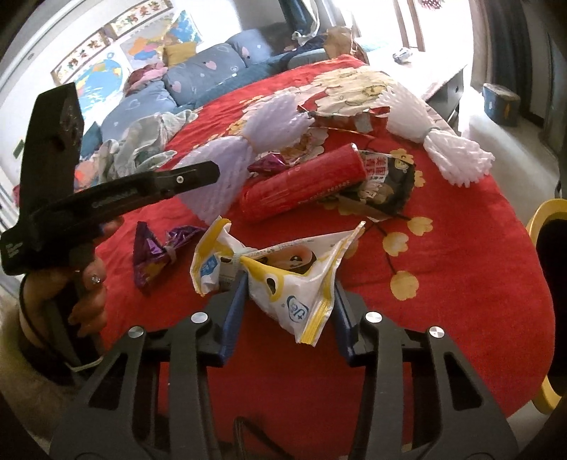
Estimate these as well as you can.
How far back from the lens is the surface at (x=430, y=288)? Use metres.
Approximately 0.095 m

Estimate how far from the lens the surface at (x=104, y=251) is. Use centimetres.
Approximately 27.2 cm

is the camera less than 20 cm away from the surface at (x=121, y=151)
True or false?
False

